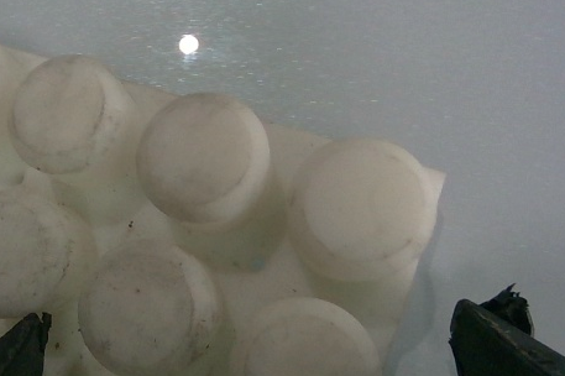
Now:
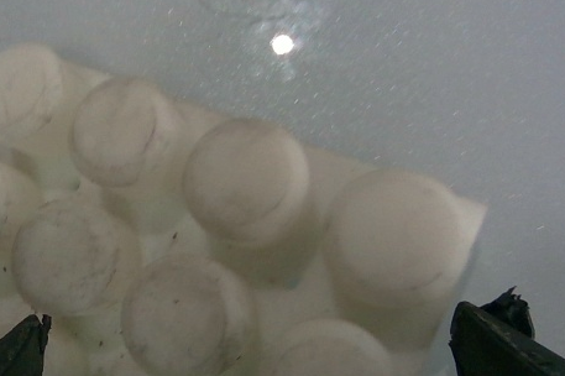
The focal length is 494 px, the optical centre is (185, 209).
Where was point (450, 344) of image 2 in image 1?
on the gripper
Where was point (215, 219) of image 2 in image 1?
moved
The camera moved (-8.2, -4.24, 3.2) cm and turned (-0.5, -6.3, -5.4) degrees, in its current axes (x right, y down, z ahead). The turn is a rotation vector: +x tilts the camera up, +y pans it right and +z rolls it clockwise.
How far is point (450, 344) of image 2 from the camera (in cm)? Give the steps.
Match in image 1: it moves with the camera, so can't triangulate
Depth by eye: about 9.9 cm
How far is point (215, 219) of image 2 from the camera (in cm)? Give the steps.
Match in image 1: it moved, so can't triangulate
Depth by eye: about 10.1 cm
